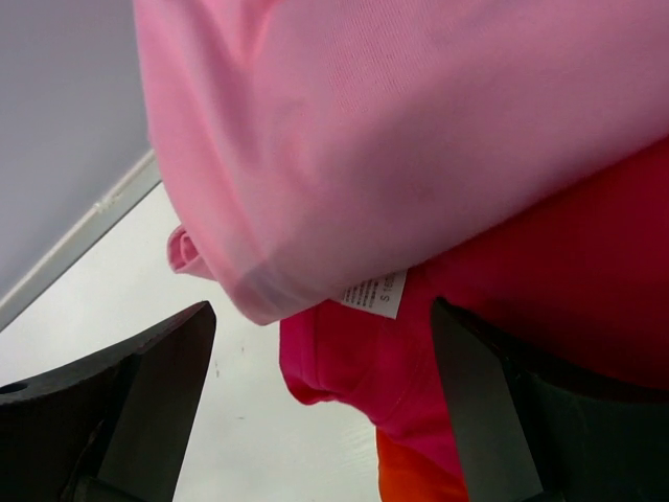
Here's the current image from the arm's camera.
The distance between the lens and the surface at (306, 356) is 7.3 inches.
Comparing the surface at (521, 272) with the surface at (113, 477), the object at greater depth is the surface at (521, 272).
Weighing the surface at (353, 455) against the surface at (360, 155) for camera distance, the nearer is the surface at (360, 155).
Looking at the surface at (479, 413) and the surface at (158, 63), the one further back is the surface at (158, 63).
